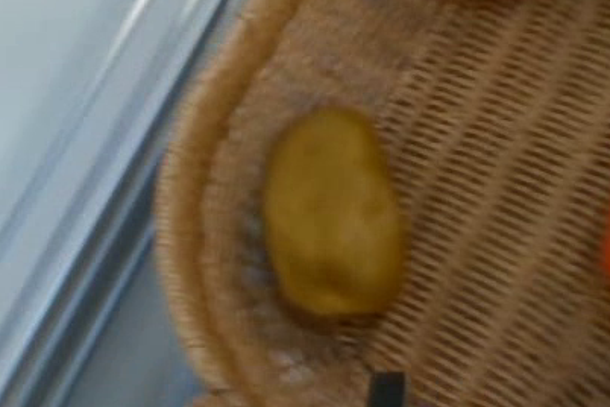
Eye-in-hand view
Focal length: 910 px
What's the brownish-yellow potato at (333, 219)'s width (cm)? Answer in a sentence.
The real width of the brownish-yellow potato at (333, 219) is roughly 5.4 cm.
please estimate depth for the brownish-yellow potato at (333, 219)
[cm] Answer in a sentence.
The brownish-yellow potato at (333, 219) appears at a camera distance of 36.3 cm.
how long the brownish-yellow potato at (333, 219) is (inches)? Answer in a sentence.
A ruler laid along the brownish-yellow potato at (333, 219) would read about 3.4 in.
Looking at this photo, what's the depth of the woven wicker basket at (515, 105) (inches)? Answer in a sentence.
The camera is separated from the woven wicker basket at (515, 105) by 16.8 in.
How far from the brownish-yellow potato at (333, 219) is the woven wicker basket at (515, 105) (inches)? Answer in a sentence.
The Euclidean distance from the woven wicker basket at (515, 105) to the brownish-yellow potato at (333, 219) measures 4.5 in.
